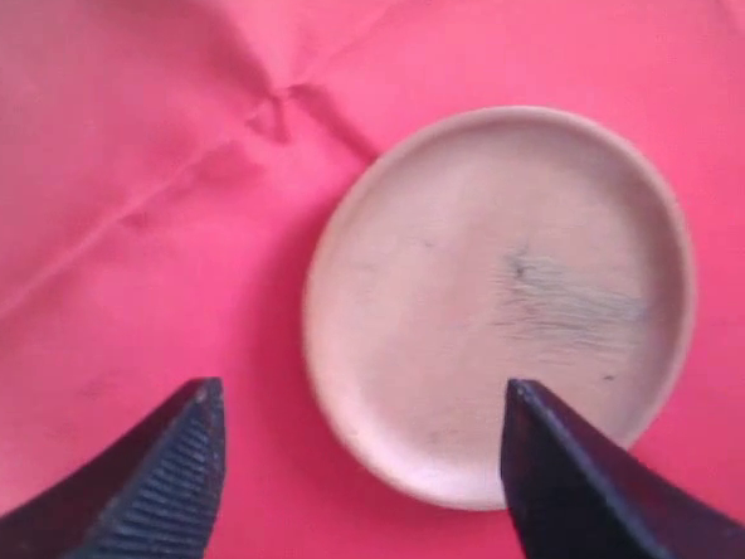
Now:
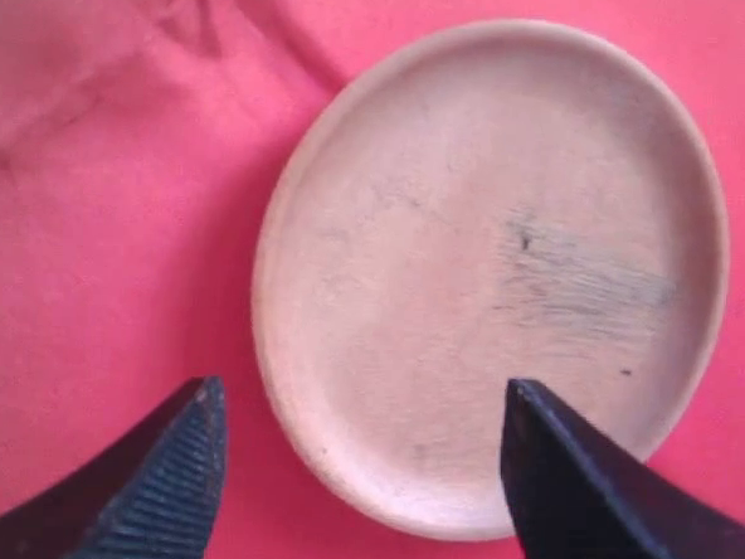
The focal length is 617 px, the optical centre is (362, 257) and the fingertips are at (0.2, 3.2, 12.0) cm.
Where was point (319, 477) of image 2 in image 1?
[351, 455]
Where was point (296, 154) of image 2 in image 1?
[338, 209]
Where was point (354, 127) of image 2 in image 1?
[382, 189]
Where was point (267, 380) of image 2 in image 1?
[310, 378]
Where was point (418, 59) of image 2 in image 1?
[432, 137]
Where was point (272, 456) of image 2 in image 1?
[316, 438]
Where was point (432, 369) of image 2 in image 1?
[444, 372]
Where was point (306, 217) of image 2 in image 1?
[344, 255]
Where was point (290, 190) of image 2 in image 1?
[332, 235]
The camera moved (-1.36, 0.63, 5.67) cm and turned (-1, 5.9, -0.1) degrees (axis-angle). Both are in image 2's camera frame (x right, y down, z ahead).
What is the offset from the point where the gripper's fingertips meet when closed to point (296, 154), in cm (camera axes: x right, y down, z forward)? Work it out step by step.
In image 1: (338, 209)
Lens distortion: small
Without the rotation = (338, 209) rotated by (1, -5.9, 0.1) degrees = (274, 198)
Shift in y = 198 - 154 = 44 px
Pixels from centre = 198 - 257 = -59 px
Depth = (focal length * move down - pixels from centre * move ahead) / shift = (617 * 0.63 - (-59) * 5.67) / 44 = (388.71 - (-334.53)) / 44 = 723.24 / 44 = 16.4 cm
Right of the camera = (x - centre x) * depth / focal length = (296 - 362) * 16.4 / 617 = -1.8 cm
Down from the camera = (y - centre y) * depth / focal length = (154 - 257) * 16.4 / 617 = -2.7 cm
From the fingertips = (right, down, depth) - fingertips = (-1.8, -2.7, 16.4) - (0.2, 3.2, 12.0) = (-2.0, -5.9, 4.4) cm
Would the fingertips close on that exact spot? no
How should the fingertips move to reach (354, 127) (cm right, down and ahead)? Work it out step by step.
In image 1: (382, 189)
Lens distortion: small
Without the rotation = (382, 189) rotated by (1, -5.9, 0.1) degrees = (318, 178)
Shift in y = 178 - 127 = 51 px
Pixels from centre = 178 - 257 = -79 px
Depth = (focal length * move down - pixels from centre * move ahead) / shift = (617 * 0.63 - (-79) * 5.67) / 51 = (388.71 - (-447.93)) / 51 = 836.64 / 51 = 16.4 cm
Right of the camera = (x - centre x) * depth / focal length = (354 - 362) * 16.4 / 617 = -0.2 cm
Down from the camera = (y - centre y) * depth / focal length = (127 - 257) * 16.4 / 617 = -3.5 cm
From the fingertips = (right, down, depth) - fingertips = (-0.2, -3.5, 16.4) - (0.2, 3.2, 12.0) = (-0.4, -6.7, 4.4) cm
Would the fingertips close on that exact spot? no
